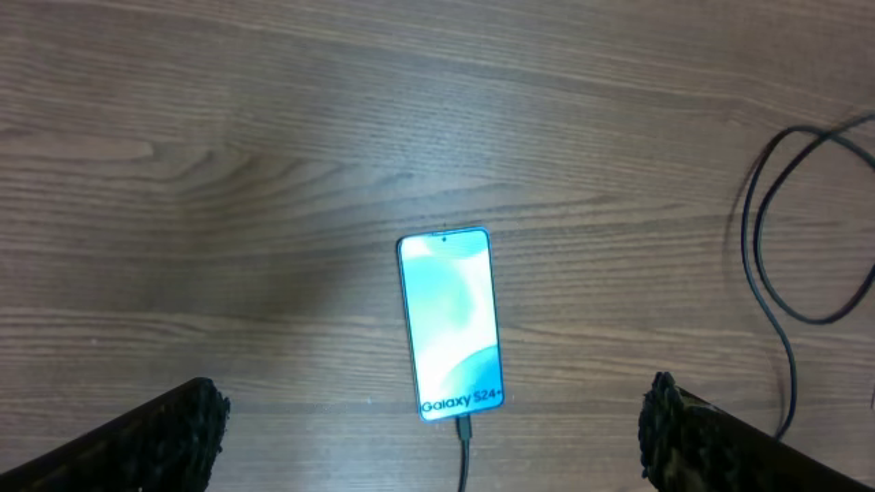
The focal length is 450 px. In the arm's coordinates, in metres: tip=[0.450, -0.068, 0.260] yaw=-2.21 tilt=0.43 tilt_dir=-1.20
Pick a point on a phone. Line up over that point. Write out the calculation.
Phone: pixel (445, 258)
Spot straight below the gripper: (356, 257)
Gap right in the picture ~ 0.070 m
Gap up in the picture ~ -0.002 m
Picture right, in the arm's axes = (cos(yaw), sin(yaw)) = (cos(-2.21), sin(-2.21)) = (-0.597, -0.803)
Picture up, in the arm's axes = (-sin(yaw), cos(yaw)) = (0.803, -0.597)
Move = gap right * picture right + gap up * picture up = 0.070 * (-0.597, -0.803) + (-0.002) * (0.803, -0.597) = (-0.043, -0.055) m
Target = tip + move = (0.450, -0.068) + (-0.043, -0.055) = (0.407, -0.123) m
Distance to move = sqrt((-0.043)**2 + (-0.055)**2) = 0.070 m
Lined up before the move (within 0.02 m)? 0.070 >= 0.02, so no
